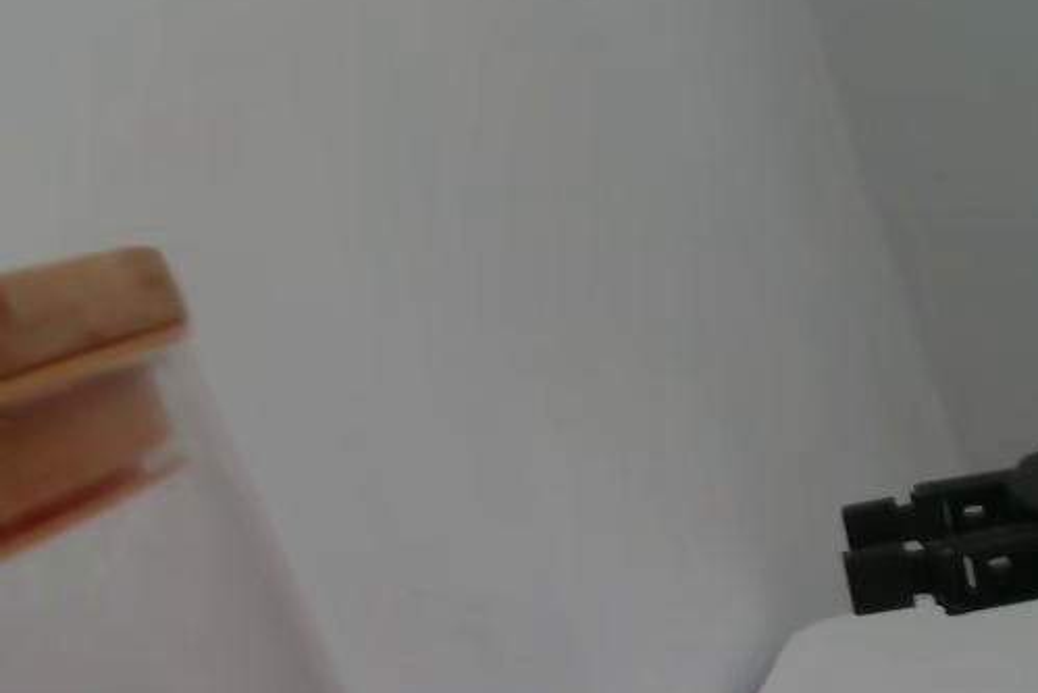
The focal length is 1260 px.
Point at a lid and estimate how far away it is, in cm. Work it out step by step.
Location: (84, 336)
Edges: (68, 261), (97, 371)
Apparent span = sqrt((97 - 68)**2 + (371 - 261)**2) = 114 px
Actual span ~ 1.5 cm
Depth = focal length * actual span / apparent span = 1260 * 1.5 / 114 = 16.6 cm
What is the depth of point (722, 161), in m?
0.830
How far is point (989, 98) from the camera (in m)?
0.961
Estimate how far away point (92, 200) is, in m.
0.401
